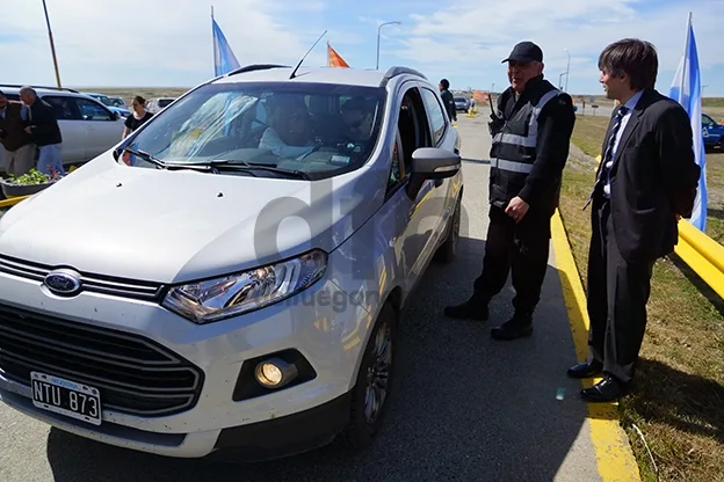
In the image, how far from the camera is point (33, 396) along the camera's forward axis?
2.12 metres

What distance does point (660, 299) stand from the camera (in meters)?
4.54

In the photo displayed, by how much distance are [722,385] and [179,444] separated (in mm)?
3219

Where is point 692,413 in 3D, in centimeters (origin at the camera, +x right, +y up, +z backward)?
(189, -99, -296)

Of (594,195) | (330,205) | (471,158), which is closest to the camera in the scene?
(330,205)

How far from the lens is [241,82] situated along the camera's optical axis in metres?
3.52

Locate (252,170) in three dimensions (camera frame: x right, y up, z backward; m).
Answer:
(-0.57, 0.37, -2.70)

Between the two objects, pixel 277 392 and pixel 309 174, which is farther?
pixel 309 174

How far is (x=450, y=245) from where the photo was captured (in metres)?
5.16

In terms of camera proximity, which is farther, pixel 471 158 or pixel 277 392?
pixel 471 158

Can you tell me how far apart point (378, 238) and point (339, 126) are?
872 millimetres

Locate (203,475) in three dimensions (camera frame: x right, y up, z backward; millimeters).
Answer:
(-739, -1097, -2410)

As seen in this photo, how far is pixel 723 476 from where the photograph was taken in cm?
248

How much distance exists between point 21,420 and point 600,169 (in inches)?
139

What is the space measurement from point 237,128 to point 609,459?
2.76 metres

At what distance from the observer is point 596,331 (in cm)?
330

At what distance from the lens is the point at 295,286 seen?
2.03 metres

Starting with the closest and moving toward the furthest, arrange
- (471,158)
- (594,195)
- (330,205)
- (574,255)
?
1. (330,205)
2. (594,195)
3. (574,255)
4. (471,158)

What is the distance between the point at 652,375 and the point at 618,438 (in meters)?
0.77

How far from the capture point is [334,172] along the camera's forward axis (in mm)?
2695

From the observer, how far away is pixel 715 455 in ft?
8.59

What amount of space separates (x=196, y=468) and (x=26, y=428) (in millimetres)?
1009

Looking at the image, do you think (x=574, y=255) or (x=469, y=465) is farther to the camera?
(x=574, y=255)
